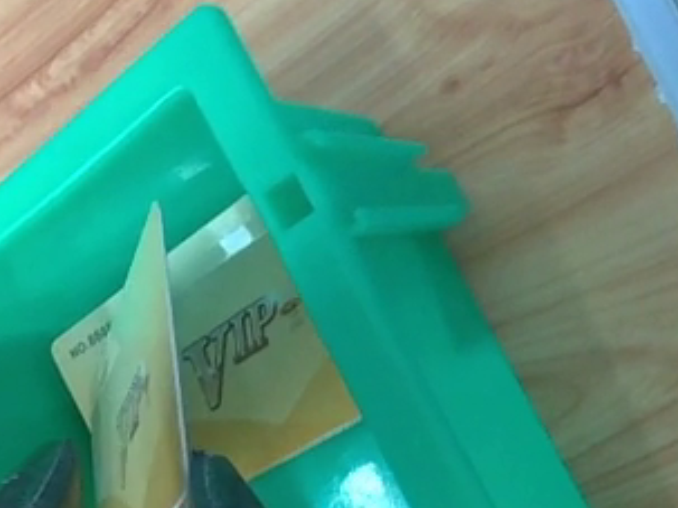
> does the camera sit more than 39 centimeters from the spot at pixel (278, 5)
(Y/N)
N
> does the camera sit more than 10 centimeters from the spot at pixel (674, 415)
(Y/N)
Y
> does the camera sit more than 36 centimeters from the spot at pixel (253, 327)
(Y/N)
N
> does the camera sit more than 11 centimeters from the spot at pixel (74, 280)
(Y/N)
Y
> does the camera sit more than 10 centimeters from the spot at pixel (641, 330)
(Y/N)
Y
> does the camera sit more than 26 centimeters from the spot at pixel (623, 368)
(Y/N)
N
